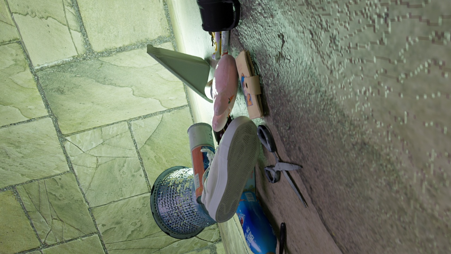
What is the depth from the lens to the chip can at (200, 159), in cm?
84.3
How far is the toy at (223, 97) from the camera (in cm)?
64.5
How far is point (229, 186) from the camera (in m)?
1.024
